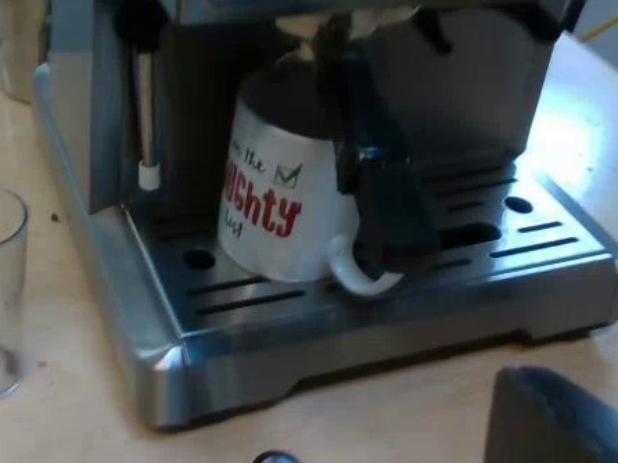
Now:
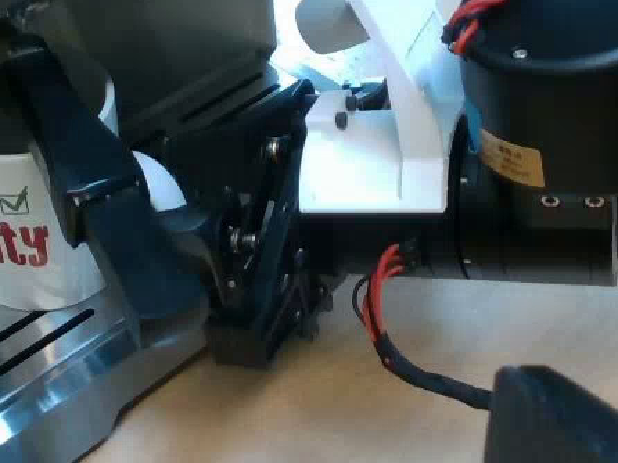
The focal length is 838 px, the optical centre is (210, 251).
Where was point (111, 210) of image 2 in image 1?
[383, 173]
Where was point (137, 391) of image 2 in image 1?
[319, 372]
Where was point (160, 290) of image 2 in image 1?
[408, 228]
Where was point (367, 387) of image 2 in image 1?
hidden
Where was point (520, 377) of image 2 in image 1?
on the gripper
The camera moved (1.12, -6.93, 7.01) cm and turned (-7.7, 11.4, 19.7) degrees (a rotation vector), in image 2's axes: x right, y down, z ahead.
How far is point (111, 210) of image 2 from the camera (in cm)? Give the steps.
Same point in image 1: (383, 173)
Lens distortion: small
Corrected for the turn = (383, 173) rotated by (7.7, -11.4, -19.7) degrees = (163, 35)
Disparity in y = 35 - 210 = -175 px
Pixels from centre = 35 - 251 = -216 px
Depth = (focal length * move down - pixels from centre * move ahead) / disparity = (838 * (-6.93) - (-216) * 7.01) / (-175) = (-5807.34 - (-1514.16)) / (-175) = -4293.18 / (-175) = 24.5 cm
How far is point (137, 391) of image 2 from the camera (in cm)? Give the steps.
Same point in image 1: (319, 372)
Lens distortion: small
Corrected for the turn = (319, 372) rotated by (7.7, -11.4, -19.7) degrees = (169, 245)
Disparity in y = 245 - 391 = -146 px
Pixels from centre = 245 - 251 = -6 px
Depth = (focal length * move down - pixels from centre * move ahead) / disparity = (838 * (-6.93) - (-6) * 7.01) / (-146) = (-5807.34 - (-42.06)) / (-146) = -5765.28 / (-146) = 39.5 cm
